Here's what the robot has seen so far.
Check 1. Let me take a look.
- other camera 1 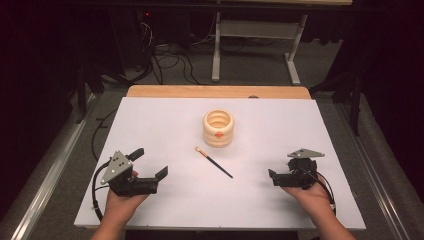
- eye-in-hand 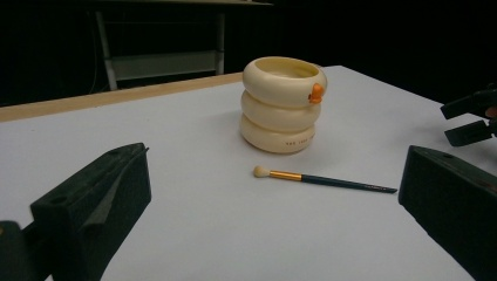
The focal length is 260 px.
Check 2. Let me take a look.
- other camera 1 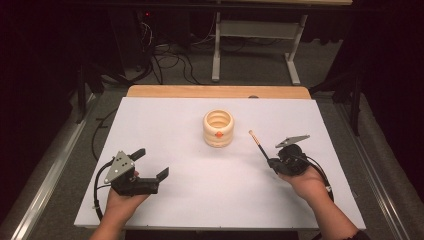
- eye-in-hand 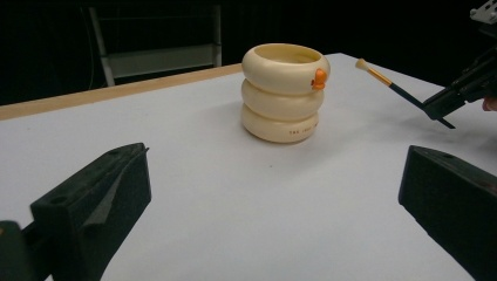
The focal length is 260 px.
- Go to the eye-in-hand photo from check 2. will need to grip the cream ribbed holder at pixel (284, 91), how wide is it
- About 9.6 centimetres across.
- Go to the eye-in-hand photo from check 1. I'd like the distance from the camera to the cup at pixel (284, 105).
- About 28.4 centimetres.
